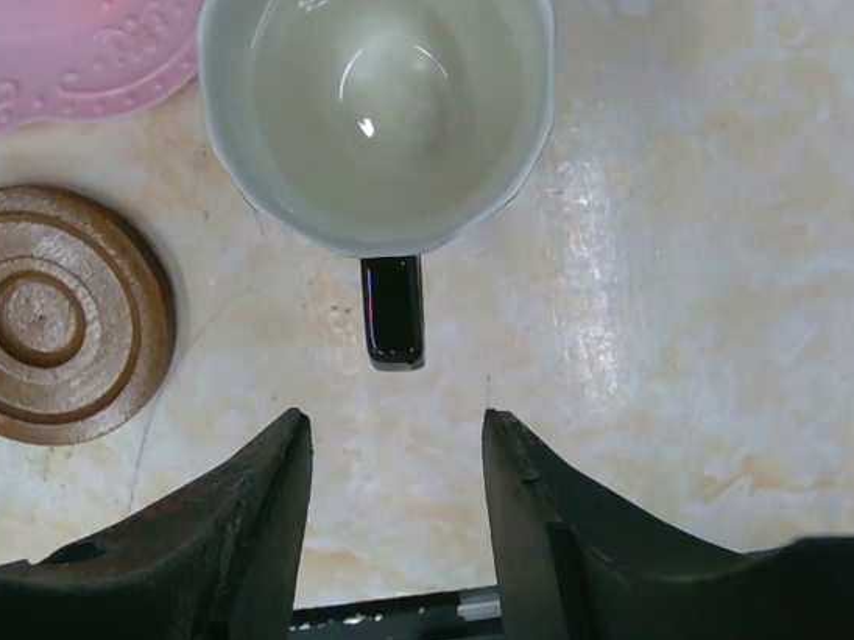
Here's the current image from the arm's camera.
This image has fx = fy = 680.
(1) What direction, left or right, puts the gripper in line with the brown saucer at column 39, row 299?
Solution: left
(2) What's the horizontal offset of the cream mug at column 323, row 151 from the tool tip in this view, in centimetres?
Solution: left 2.1 centimetres
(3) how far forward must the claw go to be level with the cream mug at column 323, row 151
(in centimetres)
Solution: 6.7 centimetres
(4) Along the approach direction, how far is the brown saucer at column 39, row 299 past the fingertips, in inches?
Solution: 4.2 inches
